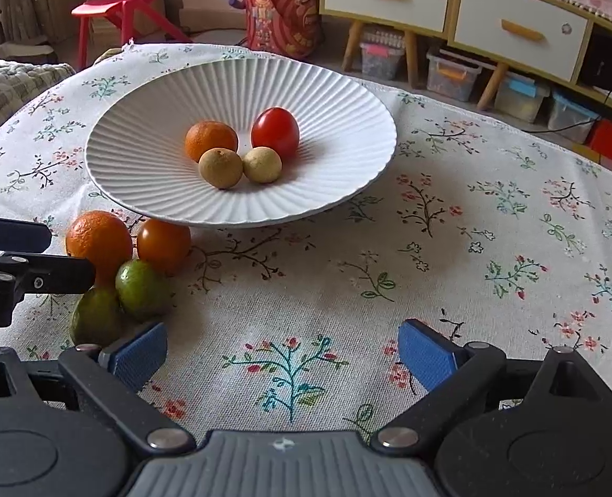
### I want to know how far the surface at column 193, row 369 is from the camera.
6.8 inches

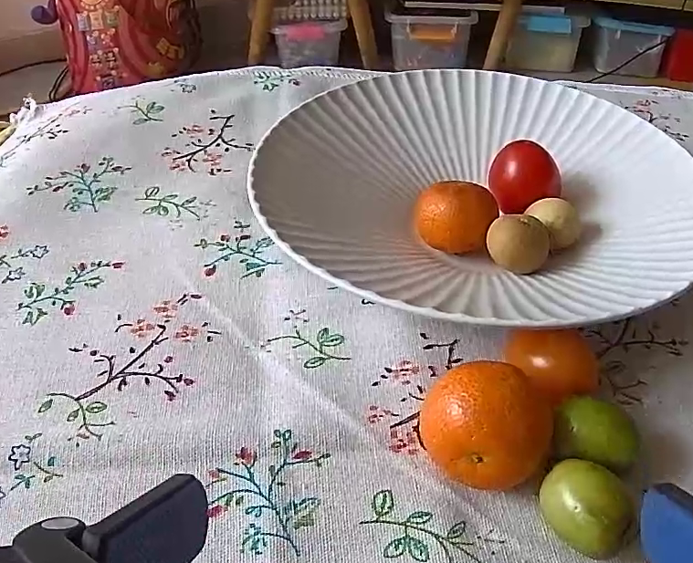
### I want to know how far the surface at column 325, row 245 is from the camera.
10.3 inches

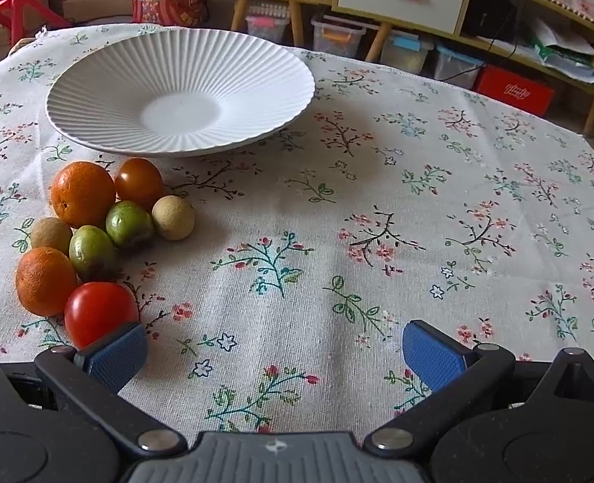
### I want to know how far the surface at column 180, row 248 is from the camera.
8.6 inches

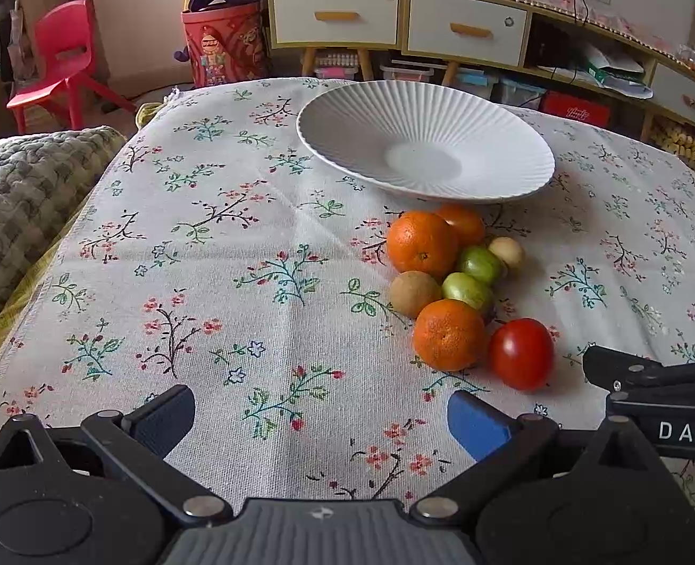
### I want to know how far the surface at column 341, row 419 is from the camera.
7.0 inches

